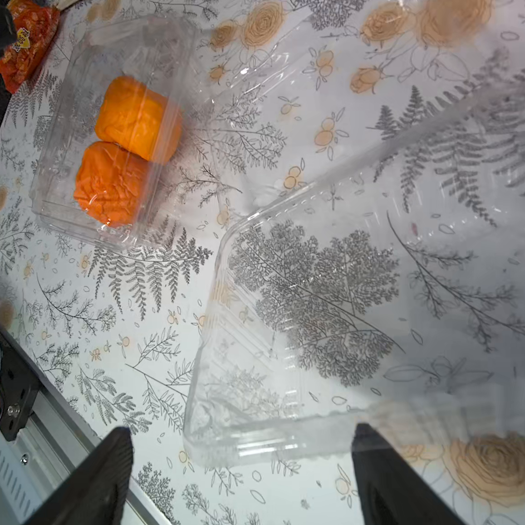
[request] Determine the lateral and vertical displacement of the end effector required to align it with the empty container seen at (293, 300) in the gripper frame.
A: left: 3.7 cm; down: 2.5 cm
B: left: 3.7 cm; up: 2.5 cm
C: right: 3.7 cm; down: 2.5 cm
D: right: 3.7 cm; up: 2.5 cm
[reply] C
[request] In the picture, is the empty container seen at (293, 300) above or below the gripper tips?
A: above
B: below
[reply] A
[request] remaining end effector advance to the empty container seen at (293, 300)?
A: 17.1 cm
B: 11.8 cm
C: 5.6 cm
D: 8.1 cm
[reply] B
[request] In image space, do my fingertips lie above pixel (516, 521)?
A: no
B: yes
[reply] B
